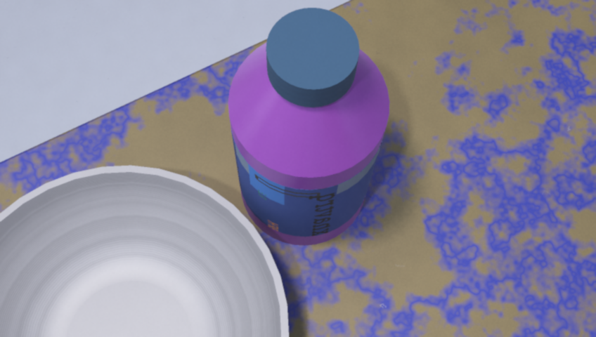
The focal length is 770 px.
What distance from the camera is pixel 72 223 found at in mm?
341

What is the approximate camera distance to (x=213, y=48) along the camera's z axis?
1338mm

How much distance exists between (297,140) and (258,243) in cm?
6.8

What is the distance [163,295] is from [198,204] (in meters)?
0.046

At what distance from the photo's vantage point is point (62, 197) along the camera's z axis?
33.2 cm

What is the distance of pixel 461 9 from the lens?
0.407 meters

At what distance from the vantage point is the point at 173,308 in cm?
34.4

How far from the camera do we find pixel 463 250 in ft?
1.180

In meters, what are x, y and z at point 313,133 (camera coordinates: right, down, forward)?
(0.005, -0.012, 0.264)

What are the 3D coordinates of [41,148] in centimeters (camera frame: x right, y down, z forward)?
(-12.4, -1.0, 37.4)

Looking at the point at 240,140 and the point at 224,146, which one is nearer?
the point at 240,140

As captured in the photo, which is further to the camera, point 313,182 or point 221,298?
point 221,298

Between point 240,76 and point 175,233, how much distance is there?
0.312 feet

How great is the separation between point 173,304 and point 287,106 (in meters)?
0.128

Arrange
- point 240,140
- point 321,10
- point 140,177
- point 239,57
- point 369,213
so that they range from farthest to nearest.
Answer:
1. point 239,57
2. point 369,213
3. point 140,177
4. point 240,140
5. point 321,10

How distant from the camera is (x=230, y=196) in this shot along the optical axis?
14.46 inches

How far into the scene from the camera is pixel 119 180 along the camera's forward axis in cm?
33.3

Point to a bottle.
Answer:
(307, 127)
